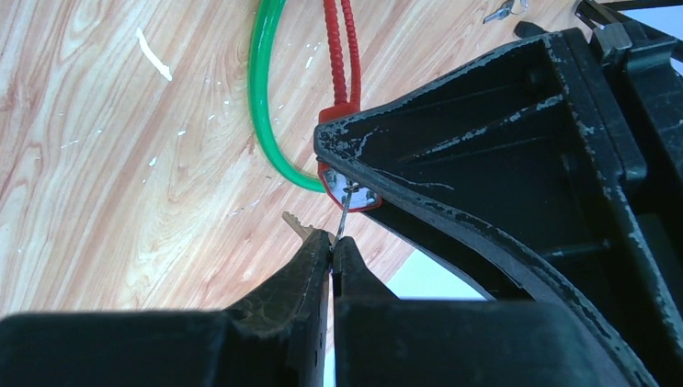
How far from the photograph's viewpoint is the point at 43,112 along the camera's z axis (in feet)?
0.64

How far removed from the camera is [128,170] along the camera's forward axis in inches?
9.76

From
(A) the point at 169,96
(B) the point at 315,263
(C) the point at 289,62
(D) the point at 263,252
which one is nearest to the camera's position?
(B) the point at 315,263

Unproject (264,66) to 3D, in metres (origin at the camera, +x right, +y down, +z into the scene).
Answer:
(-0.048, -0.080, 0.248)

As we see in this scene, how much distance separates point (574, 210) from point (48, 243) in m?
0.28

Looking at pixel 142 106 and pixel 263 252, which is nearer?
pixel 142 106

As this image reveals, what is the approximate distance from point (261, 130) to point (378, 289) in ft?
0.71

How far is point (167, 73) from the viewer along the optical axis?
22.3 cm

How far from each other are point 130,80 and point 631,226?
22.8 cm

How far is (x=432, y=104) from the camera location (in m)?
0.13

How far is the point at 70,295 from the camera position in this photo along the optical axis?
28.6 centimetres

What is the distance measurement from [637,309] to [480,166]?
5.1 cm

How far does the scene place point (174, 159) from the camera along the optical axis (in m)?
0.26

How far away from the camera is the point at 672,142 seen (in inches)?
3.47

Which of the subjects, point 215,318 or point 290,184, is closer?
point 215,318

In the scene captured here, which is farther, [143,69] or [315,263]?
[143,69]

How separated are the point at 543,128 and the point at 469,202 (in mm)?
29

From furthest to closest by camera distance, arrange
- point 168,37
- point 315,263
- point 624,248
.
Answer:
point 168,37, point 315,263, point 624,248

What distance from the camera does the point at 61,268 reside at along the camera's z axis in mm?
265

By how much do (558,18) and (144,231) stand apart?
527 millimetres

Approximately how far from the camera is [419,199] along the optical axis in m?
0.11

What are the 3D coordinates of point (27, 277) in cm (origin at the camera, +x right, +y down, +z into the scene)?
(-20.0, 5.3, 25.3)

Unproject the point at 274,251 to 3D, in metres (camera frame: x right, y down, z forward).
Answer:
(-0.072, 0.062, 0.427)
